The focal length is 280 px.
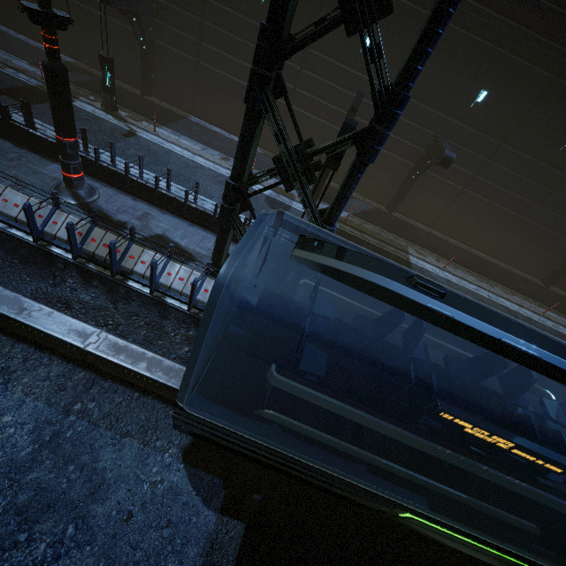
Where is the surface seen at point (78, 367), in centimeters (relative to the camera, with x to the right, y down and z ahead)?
(-532, 220, 736)

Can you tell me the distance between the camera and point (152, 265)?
7531 millimetres

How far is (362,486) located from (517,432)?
264 cm

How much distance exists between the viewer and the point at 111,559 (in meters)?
5.34

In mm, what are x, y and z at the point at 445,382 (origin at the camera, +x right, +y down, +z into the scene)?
(3105, 1903, 5414)

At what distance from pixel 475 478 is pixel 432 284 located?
561 centimetres

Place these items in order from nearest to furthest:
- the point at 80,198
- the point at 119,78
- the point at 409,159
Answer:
the point at 80,198 → the point at 409,159 → the point at 119,78

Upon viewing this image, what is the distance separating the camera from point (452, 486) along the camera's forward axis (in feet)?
18.0

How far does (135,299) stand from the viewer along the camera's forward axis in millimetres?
8344

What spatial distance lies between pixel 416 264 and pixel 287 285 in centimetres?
908

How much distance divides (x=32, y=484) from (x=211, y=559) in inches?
154

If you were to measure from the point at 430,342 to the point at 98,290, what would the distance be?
8851mm

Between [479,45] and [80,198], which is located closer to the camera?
[80,198]

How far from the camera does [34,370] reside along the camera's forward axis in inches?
275

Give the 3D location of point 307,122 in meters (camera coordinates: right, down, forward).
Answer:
(1.50, -9.93, 17.50)

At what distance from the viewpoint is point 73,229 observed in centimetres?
762

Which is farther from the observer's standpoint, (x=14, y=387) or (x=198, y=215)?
(x=198, y=215)

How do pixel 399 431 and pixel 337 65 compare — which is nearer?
pixel 399 431

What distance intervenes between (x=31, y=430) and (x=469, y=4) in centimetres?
2228

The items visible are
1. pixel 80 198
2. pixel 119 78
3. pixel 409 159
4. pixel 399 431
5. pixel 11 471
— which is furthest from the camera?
pixel 119 78

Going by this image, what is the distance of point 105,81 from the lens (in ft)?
48.0

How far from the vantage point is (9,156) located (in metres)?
10.3

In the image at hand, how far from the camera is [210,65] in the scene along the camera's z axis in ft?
55.8
